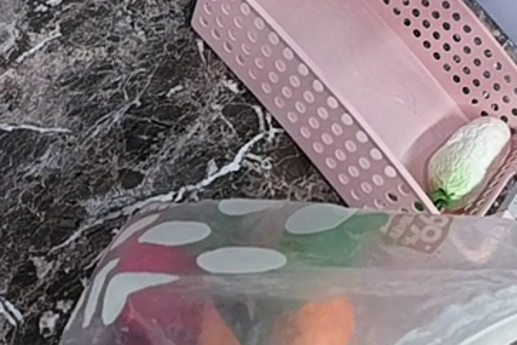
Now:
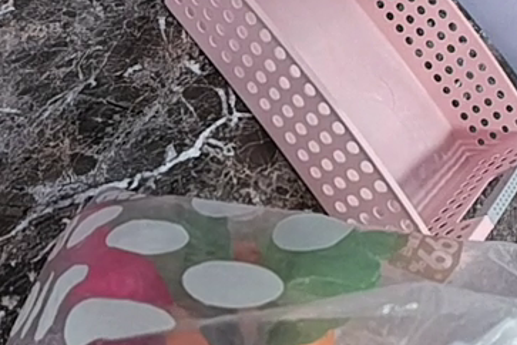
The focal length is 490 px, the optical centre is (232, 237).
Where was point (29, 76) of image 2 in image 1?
[77, 97]
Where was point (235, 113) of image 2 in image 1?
[272, 129]
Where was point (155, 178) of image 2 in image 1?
[198, 191]
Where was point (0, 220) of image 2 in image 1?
[55, 231]
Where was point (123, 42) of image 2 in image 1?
[164, 64]
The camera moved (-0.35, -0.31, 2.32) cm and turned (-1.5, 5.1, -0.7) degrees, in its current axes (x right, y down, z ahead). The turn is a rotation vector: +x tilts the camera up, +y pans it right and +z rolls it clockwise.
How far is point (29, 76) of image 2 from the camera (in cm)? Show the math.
Same point in image 1: (77, 97)
Lens distortion: too large to triangulate
Depth ≈ 29.6 cm
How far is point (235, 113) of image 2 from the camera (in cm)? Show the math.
Same point in image 1: (272, 129)
Lens distortion: small
Corrected for the turn = (272, 129) rotated by (1.5, -5.1, 0.7) degrees = (230, 116)
Parallax in x = 230 - 235 = -5 px, too small to triangulate
Depth ≈ 35.0 cm
